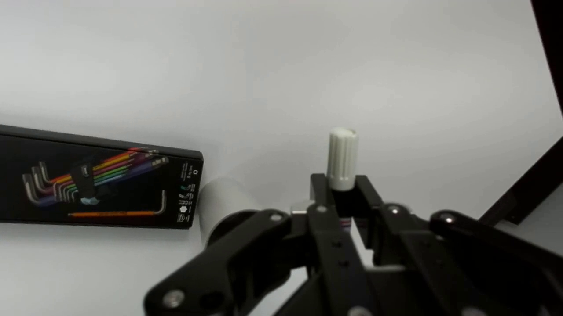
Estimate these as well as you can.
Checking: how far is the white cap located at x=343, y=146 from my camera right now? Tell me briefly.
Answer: Approximately 6.3 inches.
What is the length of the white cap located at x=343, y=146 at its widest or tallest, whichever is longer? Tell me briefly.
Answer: I'd put the white cap located at x=343, y=146 at 1.3 inches.
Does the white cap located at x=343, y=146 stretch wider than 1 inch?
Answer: No
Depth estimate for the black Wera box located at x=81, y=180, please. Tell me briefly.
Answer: Estimated at 13.9 inches.
